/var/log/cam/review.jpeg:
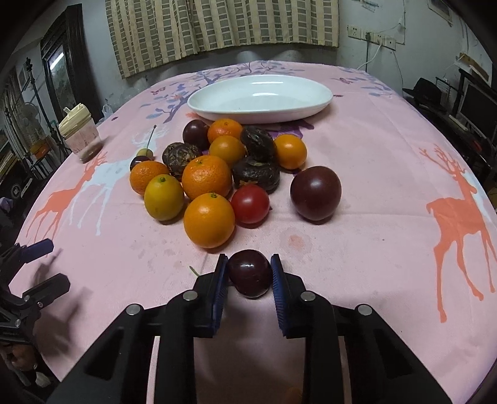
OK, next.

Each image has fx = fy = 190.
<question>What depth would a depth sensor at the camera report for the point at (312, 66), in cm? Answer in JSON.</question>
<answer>{"result_cm": 53.6}</answer>
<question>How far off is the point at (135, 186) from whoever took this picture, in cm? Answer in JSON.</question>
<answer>{"result_cm": 16.7}</answer>
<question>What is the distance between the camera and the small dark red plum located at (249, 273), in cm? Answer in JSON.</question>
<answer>{"result_cm": 10.5}</answer>
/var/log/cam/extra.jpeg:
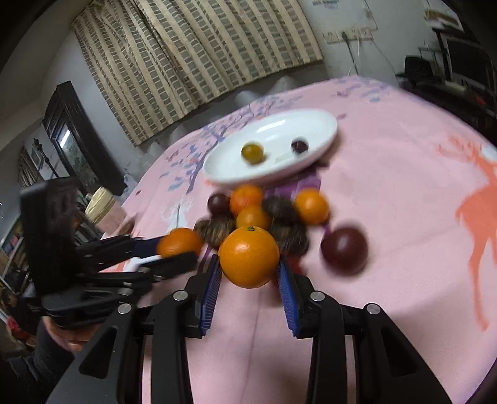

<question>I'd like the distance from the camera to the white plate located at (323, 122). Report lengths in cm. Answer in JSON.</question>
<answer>{"result_cm": 30.4}</answer>
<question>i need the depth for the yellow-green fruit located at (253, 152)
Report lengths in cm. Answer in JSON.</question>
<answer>{"result_cm": 30.1}</answer>
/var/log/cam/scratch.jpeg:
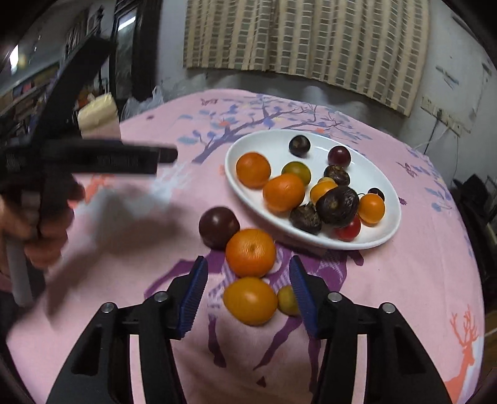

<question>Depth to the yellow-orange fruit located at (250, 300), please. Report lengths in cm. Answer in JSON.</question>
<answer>{"result_cm": 12.2}</answer>
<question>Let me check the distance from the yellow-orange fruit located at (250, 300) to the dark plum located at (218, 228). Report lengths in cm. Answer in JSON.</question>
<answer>{"result_cm": 7.0}</answer>
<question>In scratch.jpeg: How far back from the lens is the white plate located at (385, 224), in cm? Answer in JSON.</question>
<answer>{"result_cm": 19.9}</answer>
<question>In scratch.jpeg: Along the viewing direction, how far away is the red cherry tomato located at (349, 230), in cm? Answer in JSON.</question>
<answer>{"result_cm": 17.8}</answer>
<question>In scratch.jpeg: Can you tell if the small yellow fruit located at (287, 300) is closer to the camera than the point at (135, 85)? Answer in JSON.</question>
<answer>{"result": true}</answer>
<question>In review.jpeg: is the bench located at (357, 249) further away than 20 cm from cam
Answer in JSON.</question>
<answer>{"result": false}</answer>
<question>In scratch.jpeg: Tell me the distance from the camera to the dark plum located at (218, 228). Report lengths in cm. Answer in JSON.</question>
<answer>{"result_cm": 16.7}</answer>
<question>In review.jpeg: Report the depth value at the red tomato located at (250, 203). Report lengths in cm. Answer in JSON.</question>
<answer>{"result_cm": 13.8}</answer>
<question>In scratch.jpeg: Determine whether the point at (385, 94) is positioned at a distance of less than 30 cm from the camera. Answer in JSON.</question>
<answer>{"result": false}</answer>
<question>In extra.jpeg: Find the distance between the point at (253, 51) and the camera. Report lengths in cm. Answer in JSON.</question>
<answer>{"result_cm": 78.6}</answer>
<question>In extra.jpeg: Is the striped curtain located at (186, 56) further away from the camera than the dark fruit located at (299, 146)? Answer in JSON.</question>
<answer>{"result": true}</answer>
